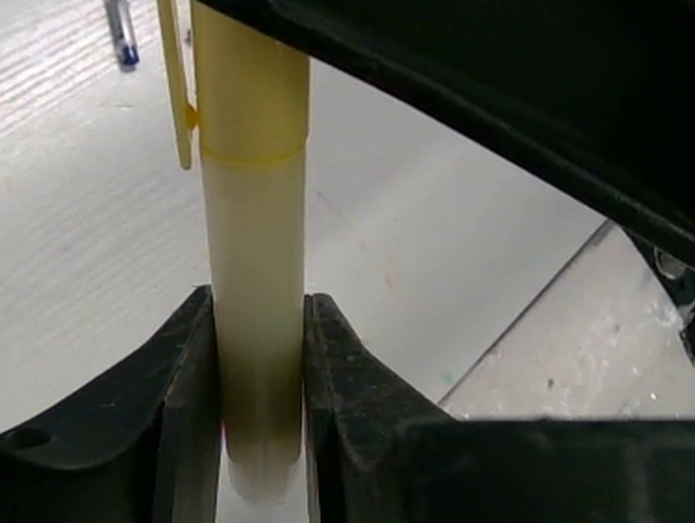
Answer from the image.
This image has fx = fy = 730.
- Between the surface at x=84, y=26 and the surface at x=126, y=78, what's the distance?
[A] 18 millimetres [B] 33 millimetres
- B
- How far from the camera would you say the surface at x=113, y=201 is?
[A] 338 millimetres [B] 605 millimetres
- A
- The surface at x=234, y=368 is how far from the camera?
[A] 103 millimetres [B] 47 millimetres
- A
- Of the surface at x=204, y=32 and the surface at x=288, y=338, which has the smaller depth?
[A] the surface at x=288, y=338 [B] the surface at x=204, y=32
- B
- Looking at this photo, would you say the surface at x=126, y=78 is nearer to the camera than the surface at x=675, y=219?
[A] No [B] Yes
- A
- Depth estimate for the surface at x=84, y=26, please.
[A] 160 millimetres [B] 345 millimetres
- B
